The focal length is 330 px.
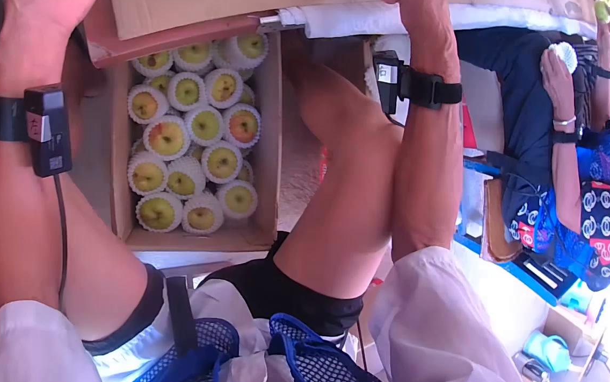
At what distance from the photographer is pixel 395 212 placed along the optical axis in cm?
38.6

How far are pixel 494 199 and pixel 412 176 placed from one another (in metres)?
0.57

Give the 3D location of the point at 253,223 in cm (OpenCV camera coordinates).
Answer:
(-10.0, 6.4, 64.0)

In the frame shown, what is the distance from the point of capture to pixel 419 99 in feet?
1.08

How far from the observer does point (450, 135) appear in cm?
32.8

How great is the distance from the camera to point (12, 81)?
160 millimetres

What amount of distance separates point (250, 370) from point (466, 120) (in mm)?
887

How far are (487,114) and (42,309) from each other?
3.215ft

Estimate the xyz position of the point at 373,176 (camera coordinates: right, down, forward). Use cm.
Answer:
(8.4, -1.7, 39.8)

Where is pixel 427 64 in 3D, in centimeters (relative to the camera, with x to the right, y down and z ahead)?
(13.4, -12.6, 31.1)

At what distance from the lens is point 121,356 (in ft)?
1.14

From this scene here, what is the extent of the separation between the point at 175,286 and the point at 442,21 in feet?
1.63

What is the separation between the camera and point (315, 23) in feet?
1.16

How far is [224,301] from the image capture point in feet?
1.49

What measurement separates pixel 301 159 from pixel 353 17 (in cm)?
47.4

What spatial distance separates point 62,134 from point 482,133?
3.058 feet

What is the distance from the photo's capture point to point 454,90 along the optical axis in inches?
12.27

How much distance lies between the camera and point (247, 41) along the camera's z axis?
0.52 m
